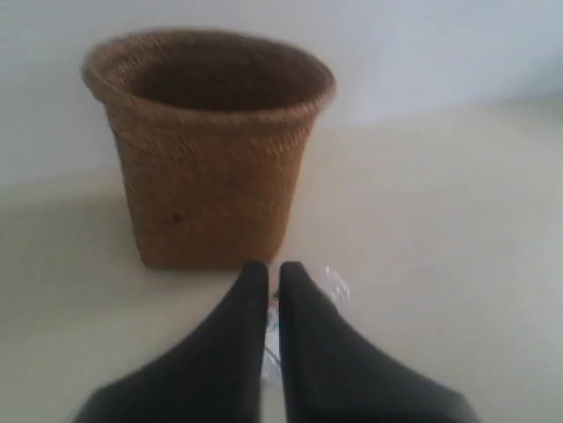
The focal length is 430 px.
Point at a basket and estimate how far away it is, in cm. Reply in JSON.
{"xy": [208, 151], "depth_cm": 37.6}
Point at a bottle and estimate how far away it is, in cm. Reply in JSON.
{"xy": [335, 285], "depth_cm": 51.1}
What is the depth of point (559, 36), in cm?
92.7
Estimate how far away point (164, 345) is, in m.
0.440
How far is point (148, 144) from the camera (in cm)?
38.5
